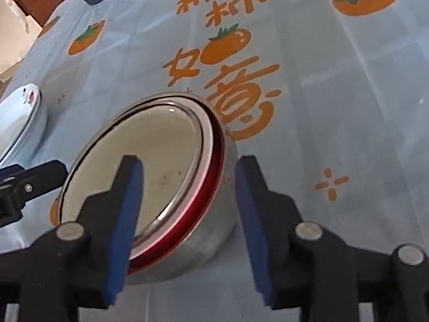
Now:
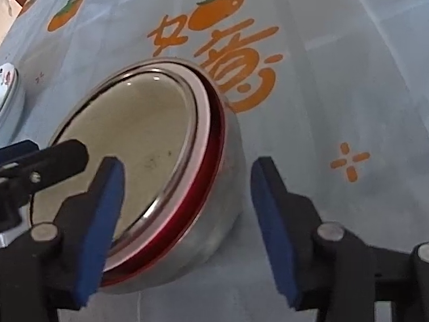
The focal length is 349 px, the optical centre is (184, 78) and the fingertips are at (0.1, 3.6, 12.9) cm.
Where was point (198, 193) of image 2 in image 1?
[200, 205]
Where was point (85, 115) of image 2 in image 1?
[109, 138]
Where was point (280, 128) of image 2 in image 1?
[275, 154]
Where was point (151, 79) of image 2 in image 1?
[166, 110]
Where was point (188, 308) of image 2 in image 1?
[190, 301]
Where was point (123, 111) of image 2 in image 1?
[142, 135]
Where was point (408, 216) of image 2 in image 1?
[379, 231]
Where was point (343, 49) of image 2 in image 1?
[333, 86]
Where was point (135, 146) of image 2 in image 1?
[152, 164]
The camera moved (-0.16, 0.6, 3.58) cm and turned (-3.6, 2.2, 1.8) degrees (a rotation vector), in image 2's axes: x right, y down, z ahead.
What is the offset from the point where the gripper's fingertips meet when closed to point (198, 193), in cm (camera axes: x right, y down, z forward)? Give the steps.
Match in image 1: (200, 205)
Lens distortion: too large to triangulate
Depth by eye ≈ 12.3 cm
Right of the camera = (x − centre x) × depth ÷ focal length = (198 − 184) × 12.3 ÷ 349 = 0.5 cm
Down from the camera = (y − centre y) × depth ÷ focal length = (193 − 78) × 12.3 ÷ 349 = 4.1 cm
From the fingertips = (right, down, depth) − fingertips = (0.5, 4.1, 12.3) − (0.1, 3.6, 12.9) = (0.4, 0.5, -0.6) cm
Is that point where the fingertips would close? yes
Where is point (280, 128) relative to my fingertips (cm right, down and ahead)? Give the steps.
Match in image 1: (275, 154)
Lens distortion: small
Without the rotation = (275, 154) rotated by (3.6, -2.2, -1.8) degrees = (262, 128)
Disparity in x = 262 − 280 = -18 px
Pixels from centre = 262 − 184 = 78 px
Depth = (focal length × move right − pixels from centre × move ahead) ÷ disparity = (349 × (-0.16) − 78 × 3.58) ÷ (-18) = (-55.84 − 279.24) ÷ (-18) = -335.08 ÷ (-18) = 18.6 cm
Right of the camera ≈ 5.3 cm
Down from the camera ≈ 2.8 cm
From the fingertips = (right, down, depth) − fingertips = (5.3, 2.8, 18.6) − (0.1, 3.6, 12.9) = (5.2, -0.8, 5.7) cm
Is that point where the fingertips would close? no
